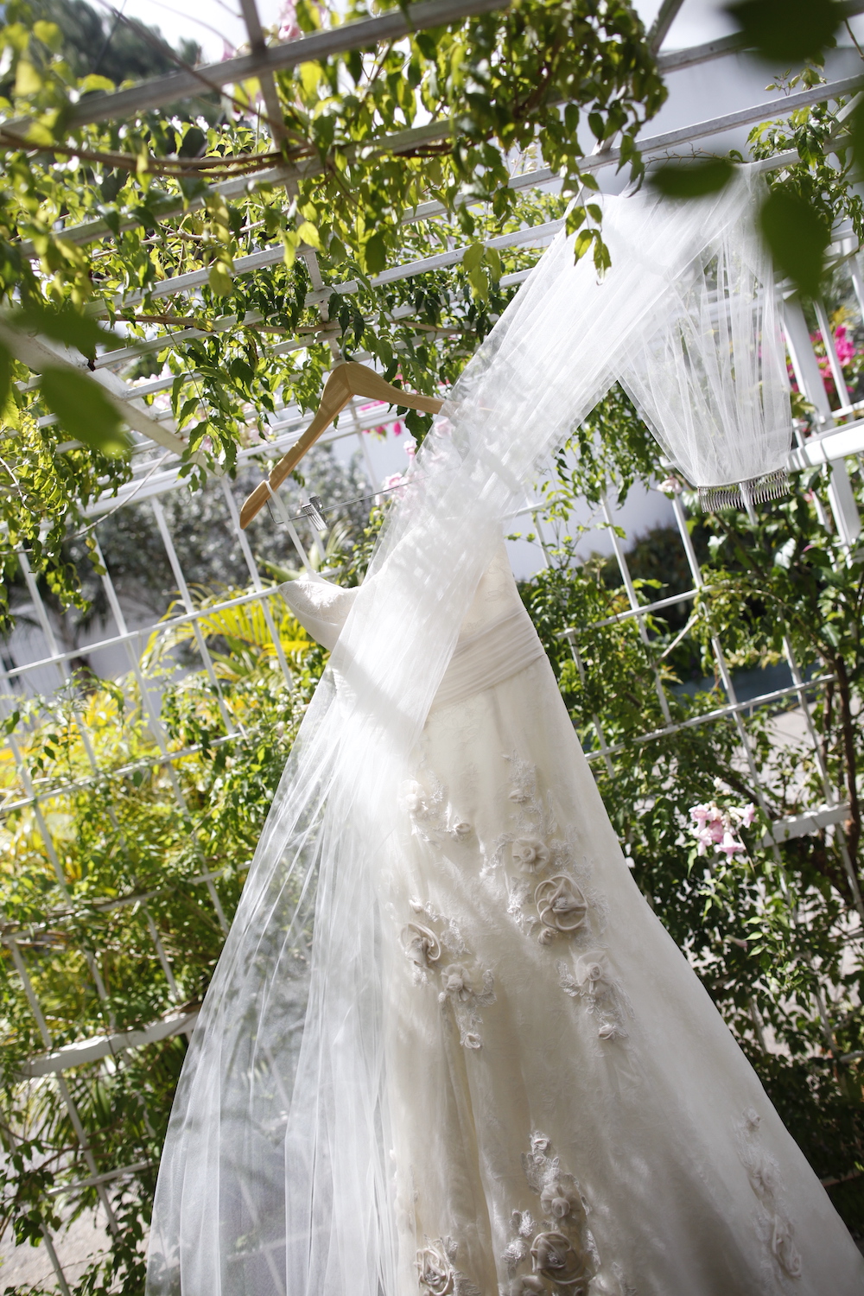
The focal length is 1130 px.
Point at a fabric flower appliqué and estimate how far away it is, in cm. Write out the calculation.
Location: (768, 1195)
Edges: (744, 1114), (791, 1277)
Apparent size = sqrt((791 - 744)^2 + (1277 - 1114)^2) = 170 px
Physical size ≈ 21.6 cm
Distance from the camera = focal length * physical size / apparent size = 1130 * 21.6 / 170 = 143.6 cm
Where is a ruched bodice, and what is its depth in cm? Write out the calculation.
Location: (477, 642)
Edges: (285, 600), (542, 644)
Apparent size = sqrt((542 - 285)^2 + (644 - 600)^2) = 261 px
Physical size ≈ 35.9 cm
Distance from the camera = focal length * physical size / apparent size = 1130 * 35.9 / 261 = 155.4 cm
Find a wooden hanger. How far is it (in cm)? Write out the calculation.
Location: (323, 420)
Edges: (240, 511), (385, 381)
Apparent size = sqrt((385 - 240)^2 + (511 - 381)^2) = 195 px
Physical size ≈ 28.0 cm
Distance from the camera = focal length * physical size / apparent size = 1130 * 28.0 / 195 = 162.3 cm
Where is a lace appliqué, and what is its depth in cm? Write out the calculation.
Location: (542, 867)
Edges: (508, 756), (565, 938)
Apparent size = sqrt((565 - 508)^2 + (938 - 756)^2) = 191 px
Physical size ≈ 25.3 cm
Distance from the camera = focal length * physical size / apparent size = 1130 * 25.3 / 191 = 149.7 cm
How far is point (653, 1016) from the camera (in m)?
1.46
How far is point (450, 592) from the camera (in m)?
1.50
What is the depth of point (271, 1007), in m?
1.54
